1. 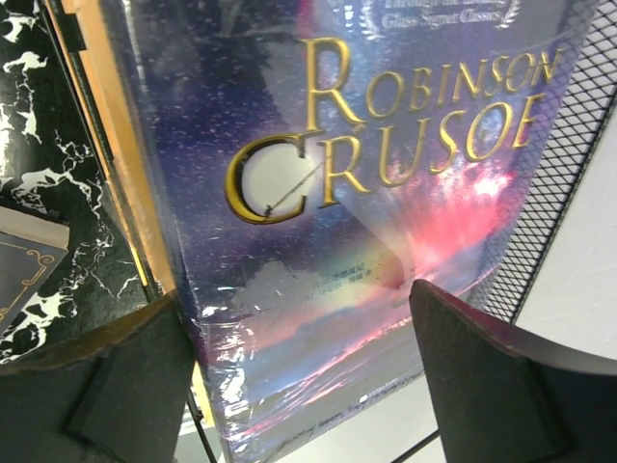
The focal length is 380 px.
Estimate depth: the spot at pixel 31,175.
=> 26.2cm.
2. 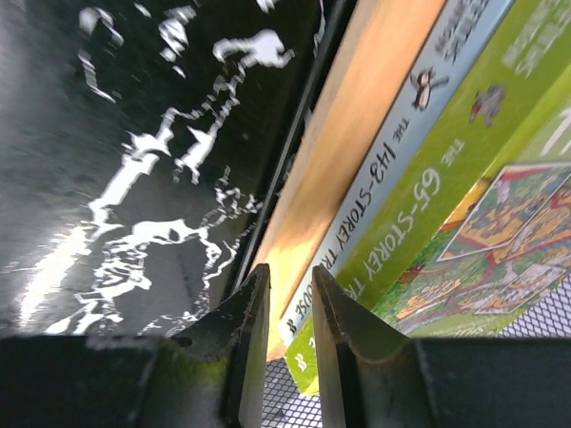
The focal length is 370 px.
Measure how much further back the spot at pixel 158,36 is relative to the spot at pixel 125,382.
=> 6.2cm.
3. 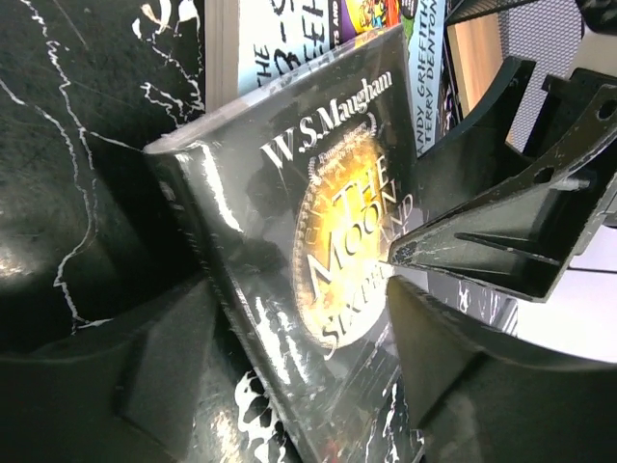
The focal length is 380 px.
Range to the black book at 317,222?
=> 15.5cm.
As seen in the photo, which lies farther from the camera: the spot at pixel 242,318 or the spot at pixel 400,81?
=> The spot at pixel 400,81.
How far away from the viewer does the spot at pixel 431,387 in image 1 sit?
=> 12.4cm.
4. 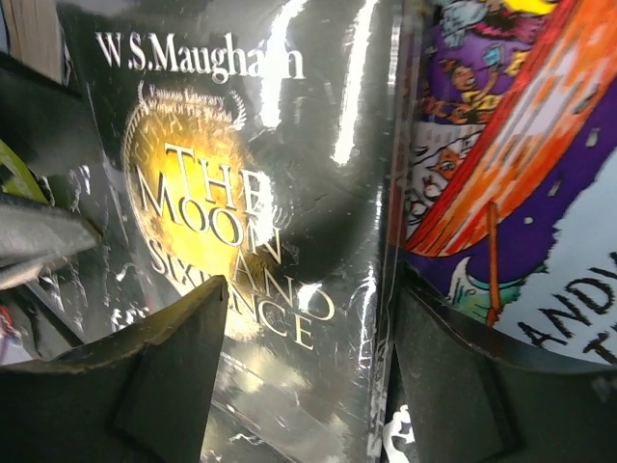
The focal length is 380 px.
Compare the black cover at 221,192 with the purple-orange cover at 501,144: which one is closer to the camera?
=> The purple-orange cover.
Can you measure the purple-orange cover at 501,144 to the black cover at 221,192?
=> 9.0cm.
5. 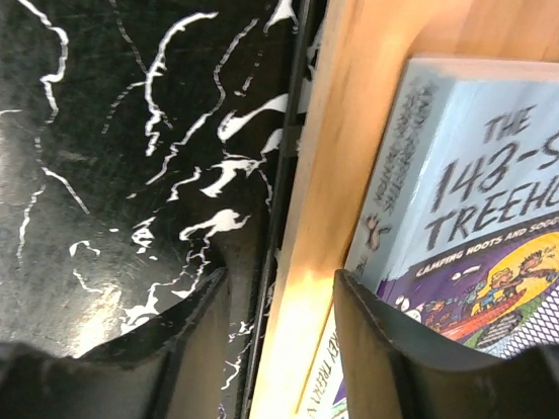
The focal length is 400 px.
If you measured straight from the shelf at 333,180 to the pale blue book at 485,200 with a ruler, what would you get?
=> 5.5cm.
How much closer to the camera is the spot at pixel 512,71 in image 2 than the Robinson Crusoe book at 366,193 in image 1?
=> 2.2cm.
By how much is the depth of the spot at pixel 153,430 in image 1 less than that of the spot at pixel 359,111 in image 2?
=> 2.4cm.
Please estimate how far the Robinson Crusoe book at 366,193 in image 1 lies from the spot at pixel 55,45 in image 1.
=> 23.7cm.
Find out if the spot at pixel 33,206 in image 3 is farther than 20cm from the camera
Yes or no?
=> No.
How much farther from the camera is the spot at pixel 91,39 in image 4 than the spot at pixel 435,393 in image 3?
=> 4.4cm.
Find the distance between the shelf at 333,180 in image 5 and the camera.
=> 12.8cm.
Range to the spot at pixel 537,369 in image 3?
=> 5.7cm.
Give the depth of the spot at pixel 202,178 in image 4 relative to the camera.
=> 13.9cm.
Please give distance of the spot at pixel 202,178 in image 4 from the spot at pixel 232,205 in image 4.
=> 1.7cm.
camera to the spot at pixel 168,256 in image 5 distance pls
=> 13.4cm.
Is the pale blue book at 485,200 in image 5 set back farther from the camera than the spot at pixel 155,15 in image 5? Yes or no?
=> Yes.
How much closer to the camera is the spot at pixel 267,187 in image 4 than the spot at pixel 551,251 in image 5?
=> 6.7cm.
